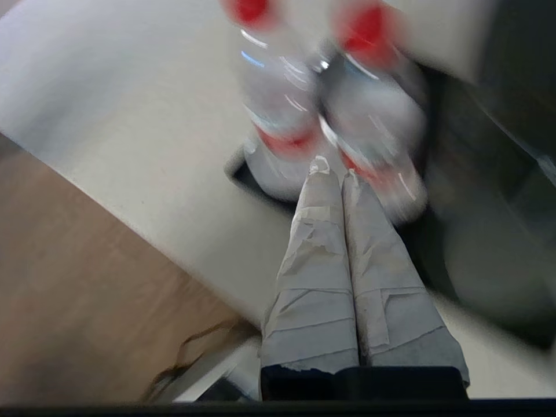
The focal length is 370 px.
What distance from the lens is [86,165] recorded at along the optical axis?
1.565 ft

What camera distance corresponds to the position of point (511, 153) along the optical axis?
336 mm

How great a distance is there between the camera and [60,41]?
587 millimetres

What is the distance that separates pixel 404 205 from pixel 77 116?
17.26 inches

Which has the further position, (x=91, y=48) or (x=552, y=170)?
(x=91, y=48)

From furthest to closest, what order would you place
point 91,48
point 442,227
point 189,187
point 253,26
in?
1. point 91,48
2. point 189,187
3. point 442,227
4. point 253,26

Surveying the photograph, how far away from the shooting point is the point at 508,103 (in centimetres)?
35.4

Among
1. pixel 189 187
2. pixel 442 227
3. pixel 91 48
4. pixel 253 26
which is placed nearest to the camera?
pixel 253 26

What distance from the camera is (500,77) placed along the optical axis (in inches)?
14.41

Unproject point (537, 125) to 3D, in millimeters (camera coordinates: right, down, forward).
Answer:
(250, -80, 338)

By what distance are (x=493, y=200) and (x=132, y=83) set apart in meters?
0.461

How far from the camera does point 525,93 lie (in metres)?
0.351

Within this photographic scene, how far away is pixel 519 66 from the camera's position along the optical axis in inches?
14.30

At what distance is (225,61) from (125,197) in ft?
0.689

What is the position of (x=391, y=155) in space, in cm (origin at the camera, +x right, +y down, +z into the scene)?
(8.9, -4.1, 28.5)

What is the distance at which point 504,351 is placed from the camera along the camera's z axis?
281 mm

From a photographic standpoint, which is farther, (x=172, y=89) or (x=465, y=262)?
(x=172, y=89)

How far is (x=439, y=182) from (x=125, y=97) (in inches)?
16.05

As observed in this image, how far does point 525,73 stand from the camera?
14.11 inches

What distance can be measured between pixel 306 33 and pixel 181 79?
17.2 cm

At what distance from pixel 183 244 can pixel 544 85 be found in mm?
399

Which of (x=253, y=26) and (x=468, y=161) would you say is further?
(x=468, y=161)

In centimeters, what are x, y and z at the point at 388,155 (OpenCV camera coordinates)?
(8.6, -4.1, 28.5)
